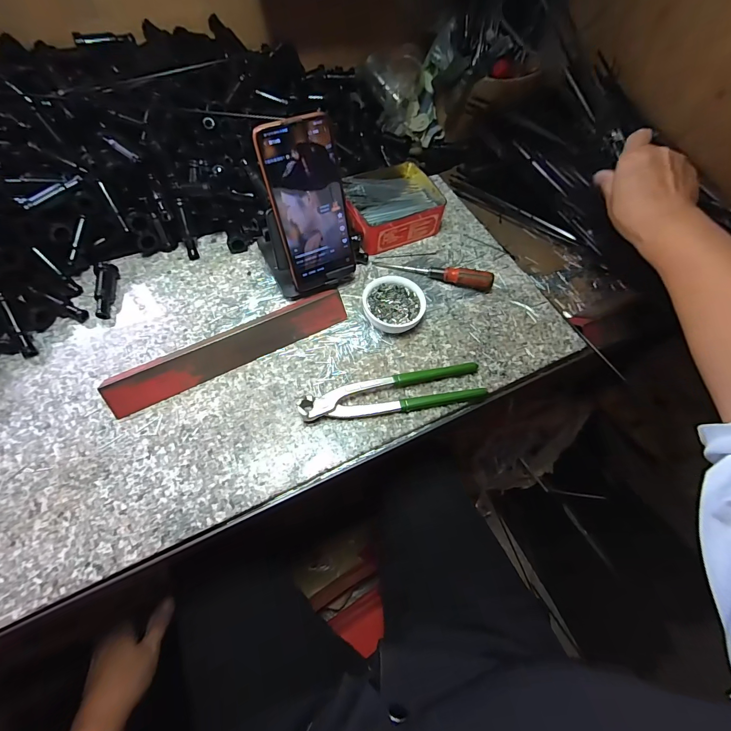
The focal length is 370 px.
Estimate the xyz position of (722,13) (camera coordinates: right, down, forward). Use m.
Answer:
(0.459, -0.452, 0.478)

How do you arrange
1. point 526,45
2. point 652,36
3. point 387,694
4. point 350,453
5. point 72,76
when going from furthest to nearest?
1. point 526,45
2. point 652,36
3. point 72,76
4. point 350,453
5. point 387,694

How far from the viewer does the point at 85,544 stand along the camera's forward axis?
1.046 ft

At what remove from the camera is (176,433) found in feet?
1.208

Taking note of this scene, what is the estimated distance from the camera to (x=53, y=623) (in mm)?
539

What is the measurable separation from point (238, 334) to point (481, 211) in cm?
44.2

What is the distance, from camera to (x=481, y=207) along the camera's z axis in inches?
24.04

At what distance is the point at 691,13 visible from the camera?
50.5cm

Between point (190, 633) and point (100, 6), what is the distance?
30.47 inches

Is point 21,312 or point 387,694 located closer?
point 387,694

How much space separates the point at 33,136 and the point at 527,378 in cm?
62.6

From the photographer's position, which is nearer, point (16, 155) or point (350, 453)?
point (350, 453)

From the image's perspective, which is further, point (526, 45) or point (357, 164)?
point (526, 45)

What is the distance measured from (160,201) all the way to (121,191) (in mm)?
48

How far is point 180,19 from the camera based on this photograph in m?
0.496

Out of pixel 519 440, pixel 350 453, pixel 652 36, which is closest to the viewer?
pixel 350 453

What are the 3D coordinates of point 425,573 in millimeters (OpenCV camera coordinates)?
(77, 264, 473)

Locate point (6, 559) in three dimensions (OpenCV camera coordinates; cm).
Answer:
(-29.9, 16.1, 31.0)

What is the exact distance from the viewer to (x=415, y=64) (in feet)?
2.138

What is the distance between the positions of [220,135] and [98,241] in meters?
0.203

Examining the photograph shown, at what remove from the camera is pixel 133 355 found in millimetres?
406

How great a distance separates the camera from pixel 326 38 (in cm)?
85.8

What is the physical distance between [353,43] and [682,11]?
62.7 cm
